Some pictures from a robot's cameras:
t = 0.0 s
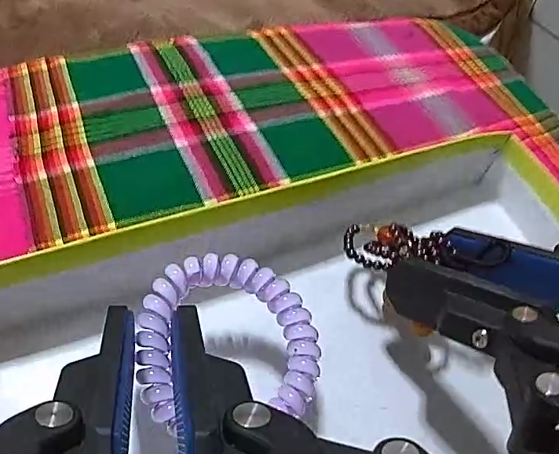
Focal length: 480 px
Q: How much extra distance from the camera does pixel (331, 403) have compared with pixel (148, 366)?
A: 0.033 metres
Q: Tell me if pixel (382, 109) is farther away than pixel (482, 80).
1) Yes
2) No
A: 2
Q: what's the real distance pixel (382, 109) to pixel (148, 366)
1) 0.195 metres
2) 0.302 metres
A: 1
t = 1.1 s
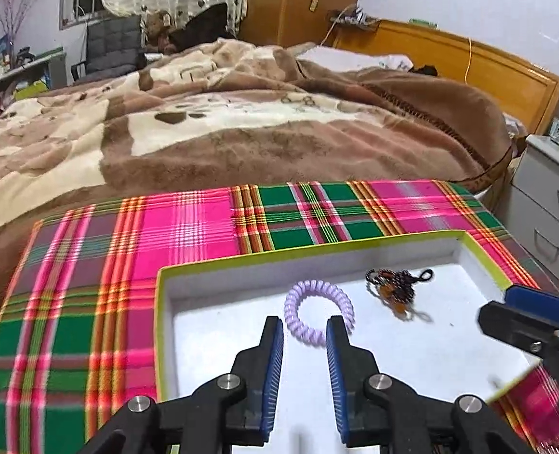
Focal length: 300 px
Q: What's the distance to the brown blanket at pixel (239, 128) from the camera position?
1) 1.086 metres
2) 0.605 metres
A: 2
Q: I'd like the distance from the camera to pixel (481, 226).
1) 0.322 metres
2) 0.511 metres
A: 1
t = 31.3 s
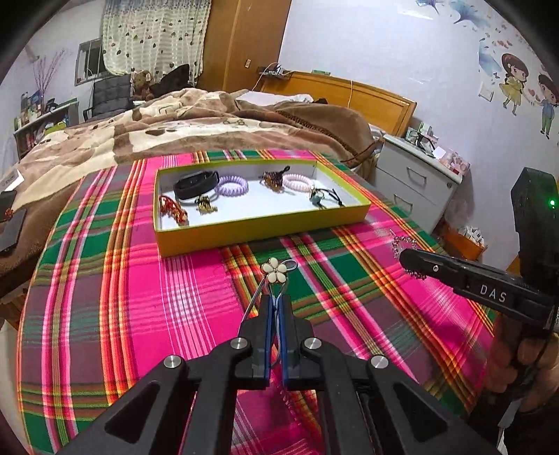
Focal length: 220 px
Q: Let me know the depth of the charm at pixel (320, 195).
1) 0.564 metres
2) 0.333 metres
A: 2
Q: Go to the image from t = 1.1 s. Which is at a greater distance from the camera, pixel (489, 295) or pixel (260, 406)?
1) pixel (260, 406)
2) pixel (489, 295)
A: 2
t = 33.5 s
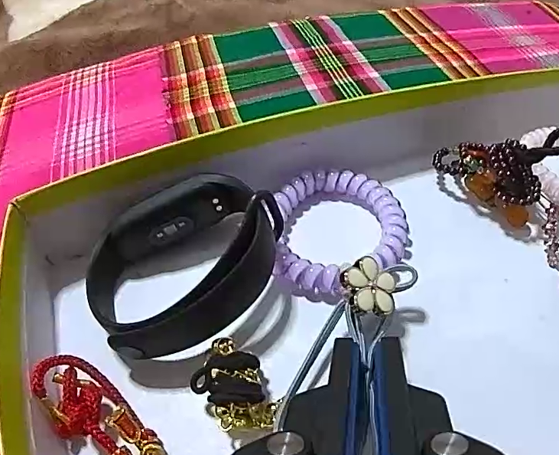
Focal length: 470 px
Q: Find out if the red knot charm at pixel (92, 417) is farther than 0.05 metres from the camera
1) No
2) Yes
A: 2
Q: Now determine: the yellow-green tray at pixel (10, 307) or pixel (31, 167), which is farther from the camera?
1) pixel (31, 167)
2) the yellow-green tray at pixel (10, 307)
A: 1
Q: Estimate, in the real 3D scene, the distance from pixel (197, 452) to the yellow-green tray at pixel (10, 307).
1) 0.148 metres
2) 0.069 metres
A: 2
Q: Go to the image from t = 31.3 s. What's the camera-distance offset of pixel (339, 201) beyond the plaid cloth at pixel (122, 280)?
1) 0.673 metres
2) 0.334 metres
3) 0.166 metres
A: 3
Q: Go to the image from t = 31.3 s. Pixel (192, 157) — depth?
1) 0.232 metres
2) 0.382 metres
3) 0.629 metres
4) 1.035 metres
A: 2
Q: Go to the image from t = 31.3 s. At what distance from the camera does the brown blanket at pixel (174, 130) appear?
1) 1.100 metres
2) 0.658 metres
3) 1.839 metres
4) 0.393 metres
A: 2
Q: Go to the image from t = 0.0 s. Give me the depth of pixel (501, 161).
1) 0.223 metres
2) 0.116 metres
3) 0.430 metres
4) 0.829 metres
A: 1
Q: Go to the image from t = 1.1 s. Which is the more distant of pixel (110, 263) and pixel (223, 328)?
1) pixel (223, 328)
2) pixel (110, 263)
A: 2
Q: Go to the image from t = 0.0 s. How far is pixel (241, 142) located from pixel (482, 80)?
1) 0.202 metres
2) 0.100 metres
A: 1
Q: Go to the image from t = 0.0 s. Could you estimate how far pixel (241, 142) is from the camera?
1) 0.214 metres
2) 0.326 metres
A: 1
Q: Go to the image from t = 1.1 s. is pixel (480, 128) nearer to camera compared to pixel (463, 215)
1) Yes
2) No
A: 2
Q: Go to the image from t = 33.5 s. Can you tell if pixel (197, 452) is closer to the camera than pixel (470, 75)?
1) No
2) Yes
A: 2
